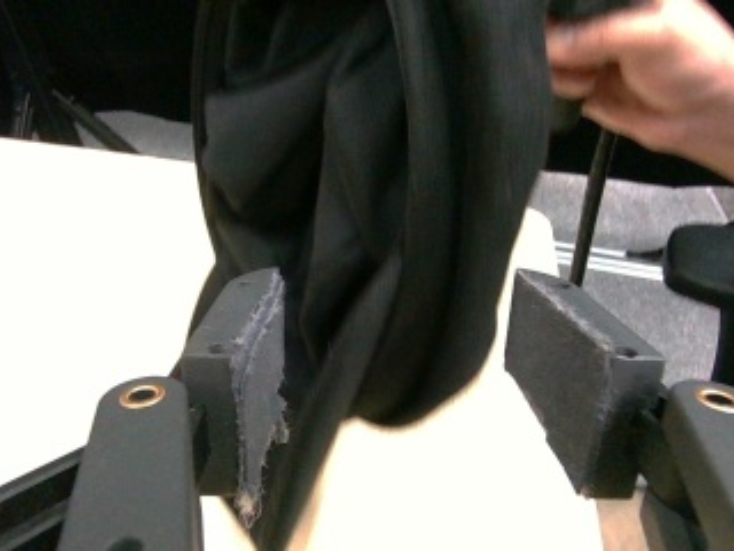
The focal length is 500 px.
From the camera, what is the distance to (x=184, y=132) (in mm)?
1638

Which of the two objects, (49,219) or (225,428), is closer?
(225,428)

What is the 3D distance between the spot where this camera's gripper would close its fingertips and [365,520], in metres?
0.197

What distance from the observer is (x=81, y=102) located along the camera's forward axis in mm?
1492

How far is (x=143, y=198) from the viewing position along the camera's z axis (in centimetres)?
44.9

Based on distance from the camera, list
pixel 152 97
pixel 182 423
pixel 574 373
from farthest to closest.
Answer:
pixel 152 97
pixel 574 373
pixel 182 423

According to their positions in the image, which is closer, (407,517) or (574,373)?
(574,373)

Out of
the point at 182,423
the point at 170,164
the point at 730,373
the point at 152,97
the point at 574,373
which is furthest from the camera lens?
the point at 152,97

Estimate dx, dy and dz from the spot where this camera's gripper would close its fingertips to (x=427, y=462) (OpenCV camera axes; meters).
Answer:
(0.028, 0.103, 0.178)

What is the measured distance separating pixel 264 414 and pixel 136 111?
1.717 m

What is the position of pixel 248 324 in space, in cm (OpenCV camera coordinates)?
(-1.9, 0.8, 8.0)

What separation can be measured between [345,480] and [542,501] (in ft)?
0.363

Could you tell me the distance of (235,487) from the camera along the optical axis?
0.074m

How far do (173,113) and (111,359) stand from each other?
1.421 metres

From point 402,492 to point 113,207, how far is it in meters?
0.346

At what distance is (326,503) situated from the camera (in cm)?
27.0

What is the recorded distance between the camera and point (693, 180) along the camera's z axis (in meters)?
1.366

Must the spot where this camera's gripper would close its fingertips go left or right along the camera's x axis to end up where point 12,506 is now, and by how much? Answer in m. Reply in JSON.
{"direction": "left", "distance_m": 0.049}

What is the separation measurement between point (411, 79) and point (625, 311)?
1.323 meters

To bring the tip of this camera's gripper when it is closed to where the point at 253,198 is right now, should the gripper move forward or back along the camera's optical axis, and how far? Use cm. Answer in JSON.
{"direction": "forward", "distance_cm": 2.4}

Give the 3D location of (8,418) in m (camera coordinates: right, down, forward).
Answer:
(-0.216, 0.086, 0.289)

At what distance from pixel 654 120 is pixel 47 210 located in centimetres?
46.3

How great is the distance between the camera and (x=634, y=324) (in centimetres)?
122.4

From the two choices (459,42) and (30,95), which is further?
(30,95)

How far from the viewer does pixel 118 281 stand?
0.374 m

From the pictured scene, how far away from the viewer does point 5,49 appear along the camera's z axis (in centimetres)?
125.4

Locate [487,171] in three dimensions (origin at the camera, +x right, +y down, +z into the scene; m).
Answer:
(0.022, -0.019, 0.091)
